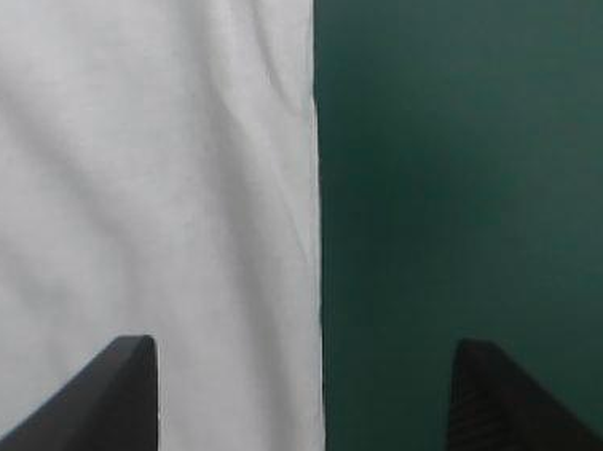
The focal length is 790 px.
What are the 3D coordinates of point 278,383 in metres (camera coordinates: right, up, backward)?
(-0.006, -0.042, -0.210)

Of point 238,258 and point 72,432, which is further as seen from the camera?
point 238,258

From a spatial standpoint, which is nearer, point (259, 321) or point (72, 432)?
point (72, 432)

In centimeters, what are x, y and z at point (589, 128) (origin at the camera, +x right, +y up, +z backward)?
(7.1, 2.4, -19.5)

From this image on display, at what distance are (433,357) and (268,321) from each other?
0.044 meters

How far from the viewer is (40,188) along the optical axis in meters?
0.199

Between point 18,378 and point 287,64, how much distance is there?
0.354ft

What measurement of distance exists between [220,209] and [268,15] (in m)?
0.050

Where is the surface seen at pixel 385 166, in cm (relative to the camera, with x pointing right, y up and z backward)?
(2.1, 1.5, -19.9)

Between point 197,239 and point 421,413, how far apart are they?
7.6 cm

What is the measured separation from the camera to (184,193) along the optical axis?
19.9cm

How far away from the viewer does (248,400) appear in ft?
0.693

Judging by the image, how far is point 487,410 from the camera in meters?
0.102

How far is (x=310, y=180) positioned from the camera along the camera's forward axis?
0.652 feet

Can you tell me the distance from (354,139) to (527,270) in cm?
5.6

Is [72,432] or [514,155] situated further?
[514,155]

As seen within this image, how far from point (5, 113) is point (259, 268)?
0.244ft

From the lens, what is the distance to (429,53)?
0.192 m

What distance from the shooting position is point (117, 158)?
0.197 m

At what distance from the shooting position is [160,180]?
0.198m

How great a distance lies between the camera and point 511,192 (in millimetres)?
199
